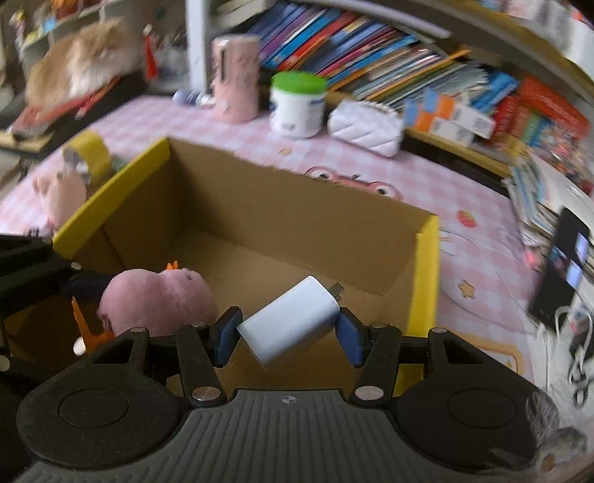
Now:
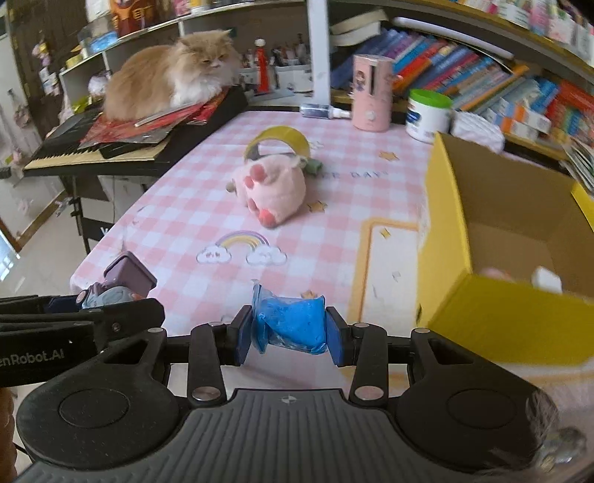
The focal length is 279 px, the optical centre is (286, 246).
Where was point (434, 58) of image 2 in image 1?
[336, 36]
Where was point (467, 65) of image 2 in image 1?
[379, 44]
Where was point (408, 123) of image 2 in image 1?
[272, 112]
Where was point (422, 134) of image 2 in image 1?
[279, 126]
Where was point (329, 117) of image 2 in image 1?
[198, 106]
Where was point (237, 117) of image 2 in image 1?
[123, 105]
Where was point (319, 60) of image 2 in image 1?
[195, 45]
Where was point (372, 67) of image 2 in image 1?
[222, 51]
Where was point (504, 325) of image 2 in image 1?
hidden
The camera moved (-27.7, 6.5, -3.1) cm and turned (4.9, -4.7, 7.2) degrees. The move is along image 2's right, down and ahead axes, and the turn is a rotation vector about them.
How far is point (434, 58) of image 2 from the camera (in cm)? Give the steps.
Same point in image 1: (336, 36)
Lens distortion: too large to triangulate
Estimated depth ≈ 49.1 cm
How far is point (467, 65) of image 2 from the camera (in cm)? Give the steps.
Same point in image 1: (379, 44)
Lens distortion: too large to triangulate
Estimated depth ≈ 46.1 cm
